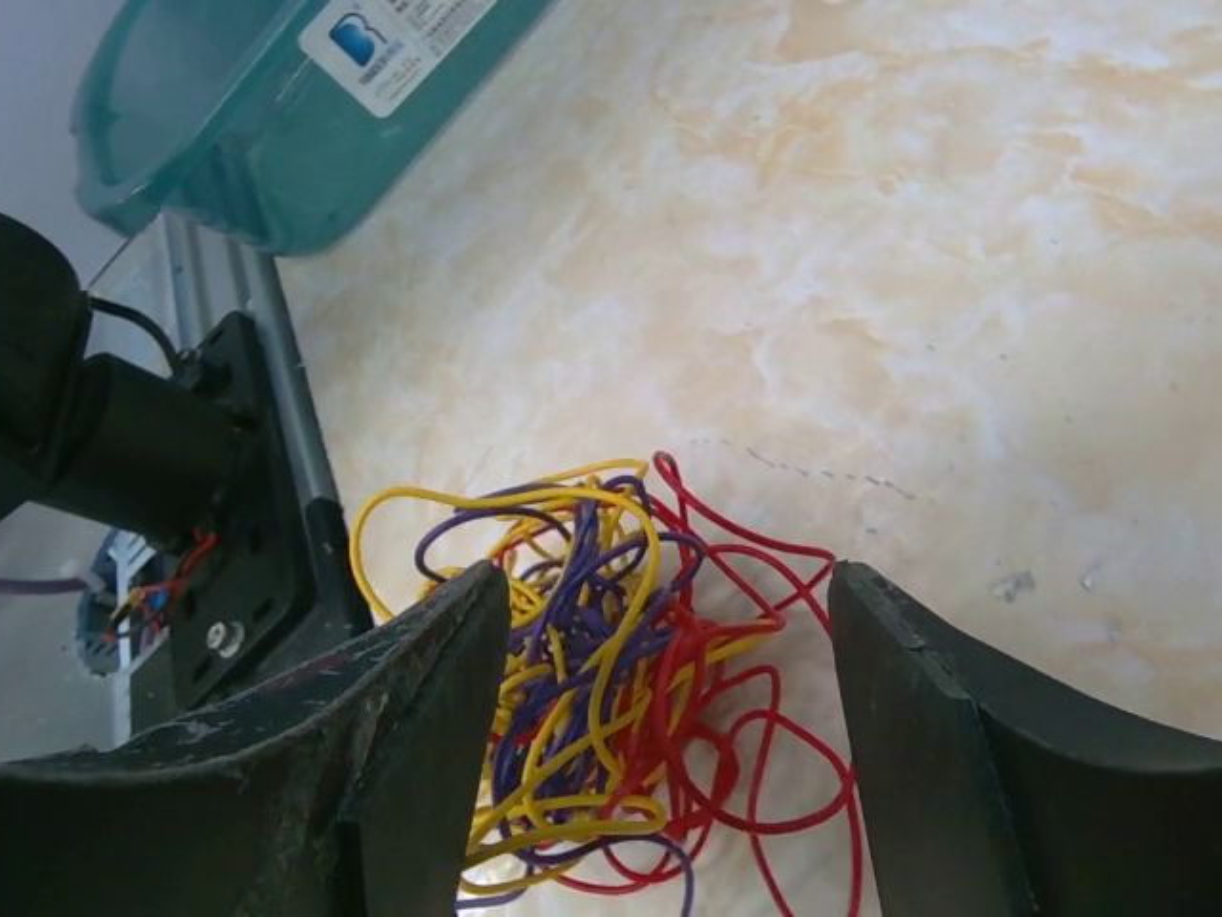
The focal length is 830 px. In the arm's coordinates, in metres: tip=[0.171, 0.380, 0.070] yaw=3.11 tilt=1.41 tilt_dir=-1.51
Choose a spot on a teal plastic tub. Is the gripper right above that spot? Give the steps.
Teal plastic tub: at (264, 106)
Where the gripper would land: (804, 658)
Offset right in the picture ≈ -0.182 m
Offset up in the picture ≈ 0.232 m
Picture right, in the arm's axes = (cos(yaw), sin(yaw)) = (cos(3.11), sin(3.11)) = (-1.000, 0.032)
Picture up, in the arm's axes = (-sin(yaw), cos(yaw)) = (-0.032, -1.000)
Move = offset right × picture right + offset up × picture up = -0.182 × (-1.000, 0.032) + 0.232 × (-0.032, -1.000) = (0.175, -0.238) m
New position = tip + move = (0.171, 0.380) + (0.175, -0.238) = (0.346, 0.142) m
Distance to move = √(0.175² + (-0.238)²) = 0.295 m
Lined up (within 0.02 m)? 0.295 ≥ 0.02, so no
